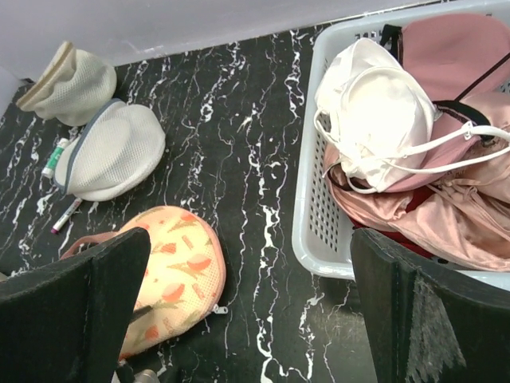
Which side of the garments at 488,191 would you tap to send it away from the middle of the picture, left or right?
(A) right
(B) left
B
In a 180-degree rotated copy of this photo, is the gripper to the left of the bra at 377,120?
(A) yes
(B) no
B
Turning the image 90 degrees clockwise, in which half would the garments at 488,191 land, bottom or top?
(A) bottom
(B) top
A
